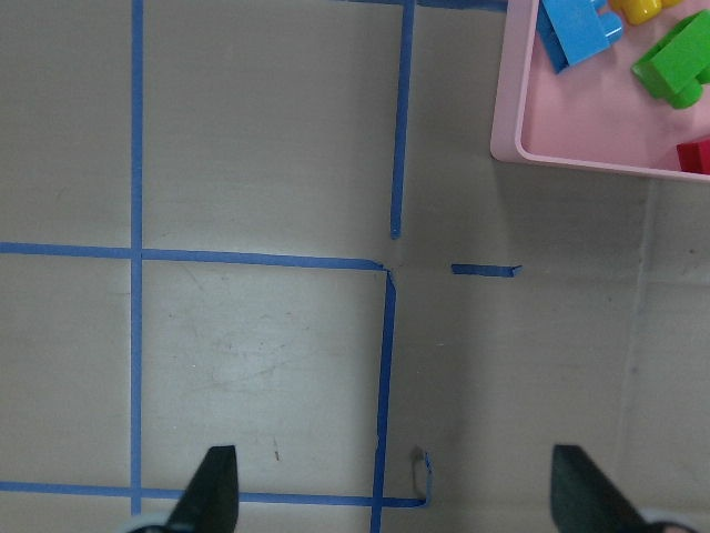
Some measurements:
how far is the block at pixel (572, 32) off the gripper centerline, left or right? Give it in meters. Probably 0.165 meters right.
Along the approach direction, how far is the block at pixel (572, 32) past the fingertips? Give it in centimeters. Estimated 29.9 centimeters.
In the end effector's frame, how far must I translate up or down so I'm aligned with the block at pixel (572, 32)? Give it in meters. It's 0.223 meters up in the gripper's frame.
